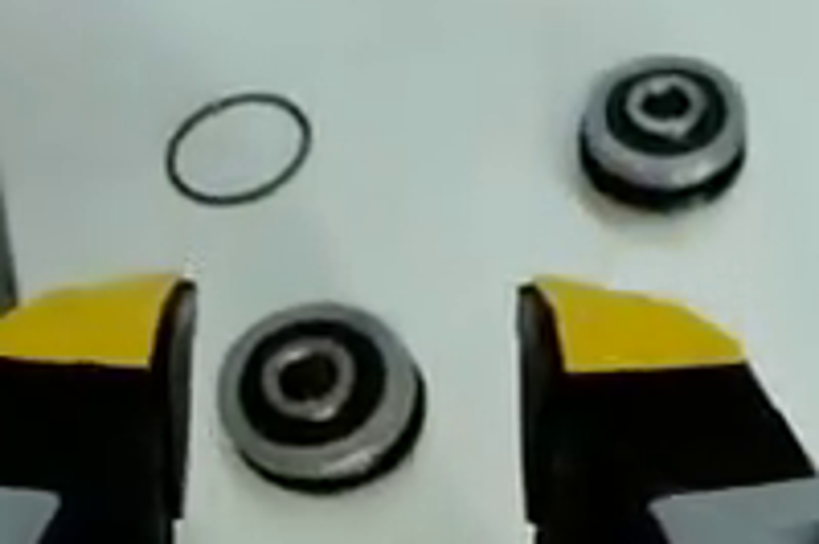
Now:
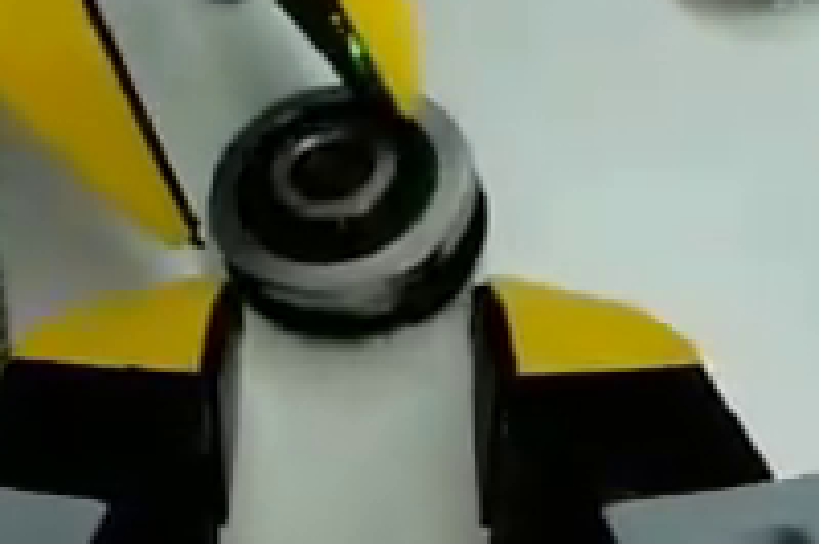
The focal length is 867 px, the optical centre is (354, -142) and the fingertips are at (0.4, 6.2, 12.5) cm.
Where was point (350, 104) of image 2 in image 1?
[320, 323]
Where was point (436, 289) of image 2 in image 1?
[393, 455]
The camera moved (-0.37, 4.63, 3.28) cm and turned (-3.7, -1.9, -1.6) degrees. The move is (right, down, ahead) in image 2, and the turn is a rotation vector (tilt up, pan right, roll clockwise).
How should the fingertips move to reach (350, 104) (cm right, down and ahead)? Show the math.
In image 1: (320, 323)
Lens distortion: too large to triangulate
Estimated depth ≈ 13.6 cm
Right of the camera = (x - centre x) · depth / focal length = (350 - 354) · 13.6 / 867 = -0.1 cm
Down from the camera = (y - centre y) · depth / focal length = (104 - (-142)) · 13.6 / 867 = 3.9 cm
From the fingertips = (right, down, depth) - fingertips = (-0.1, 3.9, 13.6) - (0.4, 6.2, 12.5) = (-0.5, -2.3, 1.1) cm
Would closing now pinch that exact spot? no
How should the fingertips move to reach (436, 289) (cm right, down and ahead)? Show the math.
In image 1: (393, 455)
Lens distortion: too large to triangulate
Estimated depth ≈ 11.6 cm
Right of the camera ≈ 1.2 cm
Down from the camera ≈ 6.4 cm
From the fingertips = (right, down, depth) - fingertips = (1.2, 6.4, 11.6) - (0.4, 6.2, 12.5) = (0.8, 0.2, -0.9) cm
Would closing now pinch that exact spot? yes
